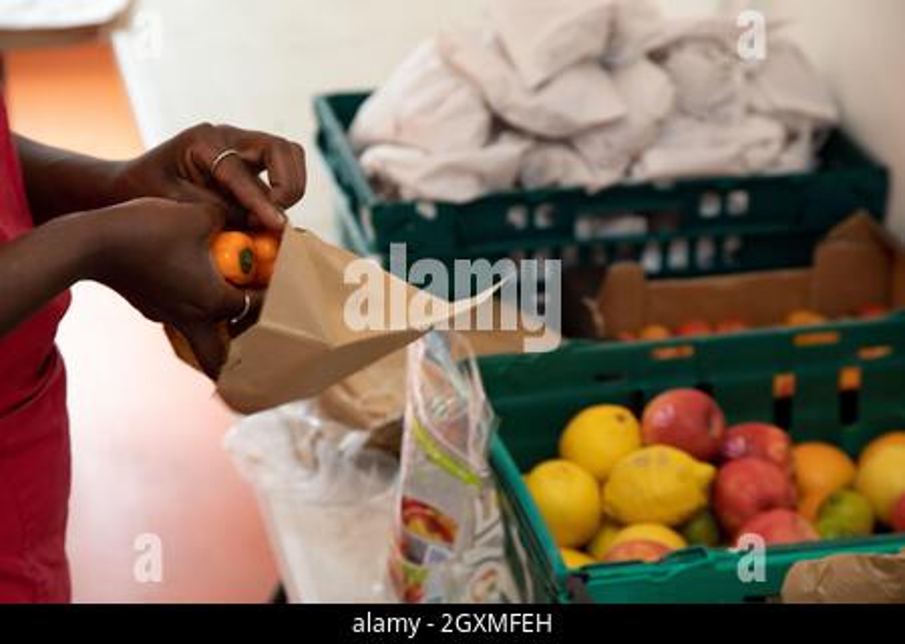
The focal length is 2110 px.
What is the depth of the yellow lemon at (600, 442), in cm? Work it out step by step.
Endpoints: (571, 462), (628, 409)
True span ~ 6.7 cm
Span in the image = sqrt((628 - 571)**2 + (462 - 409)**2) = 78 px
Distance = focal length * true span / span in the image = 2110 * 6.7 / 78 = 181.2 cm
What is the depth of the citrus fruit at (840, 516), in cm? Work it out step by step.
Endpoints: (814, 524), (875, 524)
True span ~ 5.1 cm
Span in the image = 875 - 814 = 61 px
Distance = focal length * true span / span in the image = 2110 * 5.1 / 61 = 176.4 cm
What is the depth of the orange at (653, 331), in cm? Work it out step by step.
Endpoints: (639, 333), (672, 333)
True span ~ 3.2 cm
Span in the image = 672 - 639 = 33 px
Distance = focal length * true span / span in the image = 2110 * 3.2 / 33 = 204.6 cm
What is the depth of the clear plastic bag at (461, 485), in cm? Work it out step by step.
Endpoints: (427, 333), (465, 603)
True span ~ 21.9 cm
Span in the image = sqrt((465 - 427)**2 + (603 - 333)**2) = 273 px
Distance = focal length * true span / span in the image = 2110 * 21.9 / 273 = 169.3 cm
